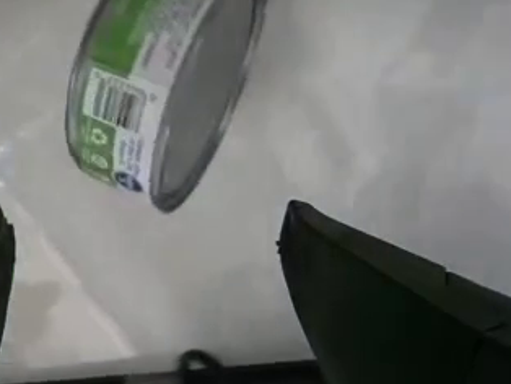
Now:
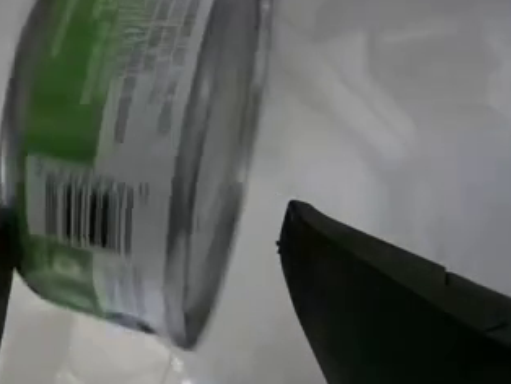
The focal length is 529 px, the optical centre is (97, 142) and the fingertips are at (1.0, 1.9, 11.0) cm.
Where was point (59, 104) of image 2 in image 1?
[115, 42]
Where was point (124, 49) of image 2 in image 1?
[158, 17]
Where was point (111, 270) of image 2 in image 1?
[125, 142]
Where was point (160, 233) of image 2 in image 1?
[156, 123]
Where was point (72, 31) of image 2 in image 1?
[131, 2]
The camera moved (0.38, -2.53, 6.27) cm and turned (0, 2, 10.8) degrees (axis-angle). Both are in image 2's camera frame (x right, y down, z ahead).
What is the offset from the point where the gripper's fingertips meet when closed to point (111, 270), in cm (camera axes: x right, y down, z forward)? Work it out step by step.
Match in image 1: (125, 142)
Lens distortion: small
Corrected for the turn = (125, 142) rotated by (0, -2, -10.8) degrees = (106, 138)
Disparity in y = 138 - 270 = -132 px
Pixels from centre = 138 - 142 = -4 px
Depth = (focal length * move down - pixels from centre * move ahead) / disparity = (529 * (-2.53) - (-4) * 6.27) / (-132) = (-1338.37 - (-25.08)) / (-132) = -1313.29 / (-132) = 9.9 cm
Right of the camera = (x - centre x) * depth / focal length = (111 - 97) * 9.9 / 529 = 0.3 cm
Down from the camera = (y - centre y) * depth / focal length = (270 - 142) * 9.9 / 529 = 2.4 cm
Offset = (right, down, depth) - fingertips = (0.3, 2.4, 9.9) - (1.0, 1.9, 11.0) = (-0.7, 0.5, -1.1) cm
Is that point where the fingertips would close? yes
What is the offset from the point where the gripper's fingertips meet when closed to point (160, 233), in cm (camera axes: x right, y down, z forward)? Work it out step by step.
Match in image 1: (156, 123)
Lens distortion: small
Corrected for the turn = (156, 123) rotated by (0, -2, -10.8) degrees = (133, 114)
Disparity in y = 114 - 233 = -119 px
Pixels from centre = 114 - 142 = -28 px
Depth = (focal length * move down - pixels from centre * move ahead) / disparity = (529 * (-2.53) - (-28) * 6.27) / (-119) = (-1338.37 - (-175.56)) / (-119) = -1162.81 / (-119) = 9.8 cm
Right of the camera = (x - centre x) * depth / focal length = (160 - 97) * 9.8 / 529 = 1.2 cm
Down from the camera = (y - centre y) * depth / focal length = (233 - 142) * 9.8 / 529 = 1.7 cm
Offset = (right, down, depth) - fingertips = (1.2, 1.7, 9.8) - (1.0, 1.9, 11.0) = (0.2, -0.2, -1.2) cm
Is that point where the fingertips would close? yes
